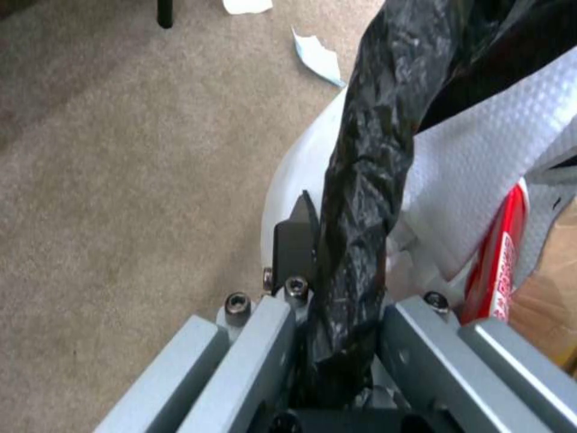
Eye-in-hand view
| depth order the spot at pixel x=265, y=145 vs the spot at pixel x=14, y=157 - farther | The spot at pixel x=265, y=145. |
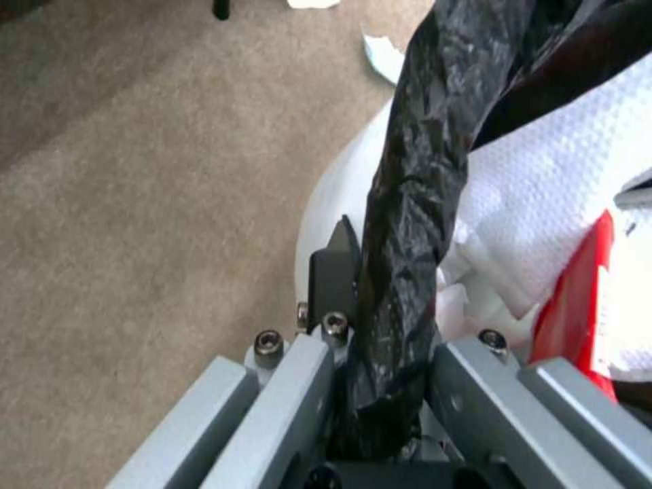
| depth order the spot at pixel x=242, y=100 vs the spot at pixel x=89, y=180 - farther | The spot at pixel x=242, y=100. |
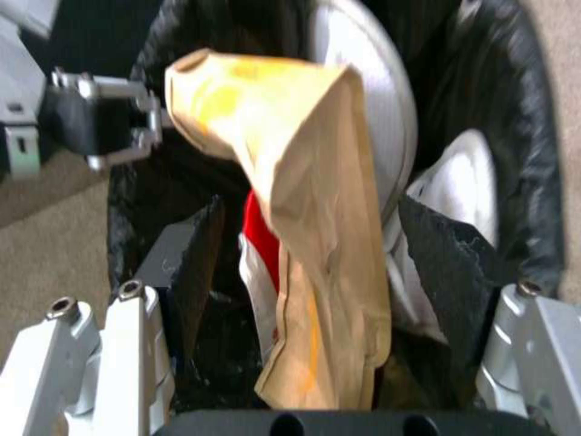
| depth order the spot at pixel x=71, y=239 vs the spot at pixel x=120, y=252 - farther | The spot at pixel x=71, y=239. |
